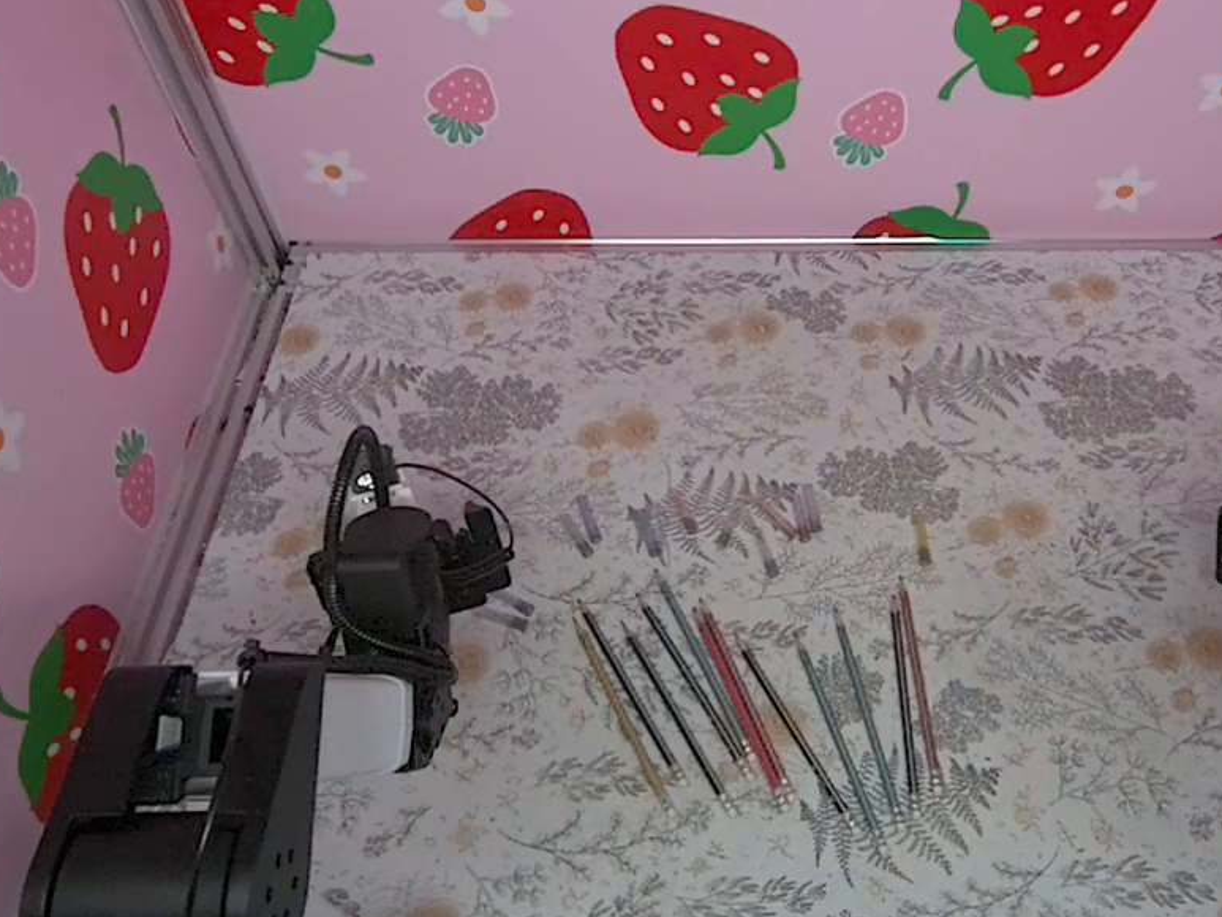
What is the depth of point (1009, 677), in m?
0.935
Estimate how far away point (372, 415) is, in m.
1.108
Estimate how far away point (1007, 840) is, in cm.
85.6
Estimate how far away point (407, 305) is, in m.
1.194
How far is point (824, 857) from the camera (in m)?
0.848
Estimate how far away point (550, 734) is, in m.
0.905
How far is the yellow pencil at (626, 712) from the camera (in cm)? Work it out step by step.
Physical span ≈ 17.4 cm
Opposite edges: (575, 617), (676, 807)
Apparent span = √((676 − 575)² + (807 − 617)²) = 215 px
Focal length ≈ 1150 px
Depth = focal length × physical span ÷ apparent span = 1150 × 17.4 ÷ 215 = 93.1 cm
